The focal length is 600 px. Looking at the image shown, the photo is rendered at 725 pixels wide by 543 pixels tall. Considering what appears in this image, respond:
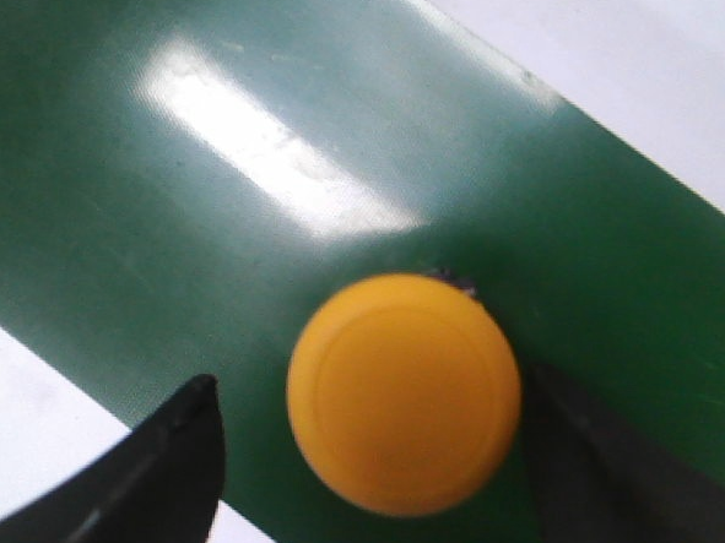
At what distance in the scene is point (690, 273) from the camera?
164 mm

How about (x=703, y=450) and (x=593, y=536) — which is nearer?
(x=593, y=536)

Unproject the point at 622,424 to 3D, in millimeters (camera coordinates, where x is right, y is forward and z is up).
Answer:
(38, 90, -23)

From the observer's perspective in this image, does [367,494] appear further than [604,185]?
No

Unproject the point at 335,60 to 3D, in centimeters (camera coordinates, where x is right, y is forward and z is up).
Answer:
(-0.8, 16.8, 5.9)

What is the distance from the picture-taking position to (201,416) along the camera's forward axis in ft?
0.326

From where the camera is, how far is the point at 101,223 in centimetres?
17.8

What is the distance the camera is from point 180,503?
0.301ft

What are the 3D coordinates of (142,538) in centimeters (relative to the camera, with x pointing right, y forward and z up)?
(-2.8, 7.8, -3.4)

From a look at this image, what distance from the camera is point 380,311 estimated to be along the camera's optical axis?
108 mm

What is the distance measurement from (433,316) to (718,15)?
0.694 feet

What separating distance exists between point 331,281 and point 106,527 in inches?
4.17

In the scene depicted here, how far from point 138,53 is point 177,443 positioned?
0.416ft

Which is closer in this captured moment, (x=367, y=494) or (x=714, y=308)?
(x=367, y=494)

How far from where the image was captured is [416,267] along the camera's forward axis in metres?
0.168

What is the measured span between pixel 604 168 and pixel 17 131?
16.8 centimetres

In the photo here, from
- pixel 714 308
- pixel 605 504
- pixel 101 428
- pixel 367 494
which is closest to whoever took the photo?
pixel 605 504

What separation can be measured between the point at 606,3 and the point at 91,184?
0.202 meters

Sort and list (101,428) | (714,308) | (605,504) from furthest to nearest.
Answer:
(101,428)
(714,308)
(605,504)

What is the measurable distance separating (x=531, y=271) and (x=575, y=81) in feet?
0.355

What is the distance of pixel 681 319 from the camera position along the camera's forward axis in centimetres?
16.4

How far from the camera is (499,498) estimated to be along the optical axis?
6.63 inches

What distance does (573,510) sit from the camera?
92 mm
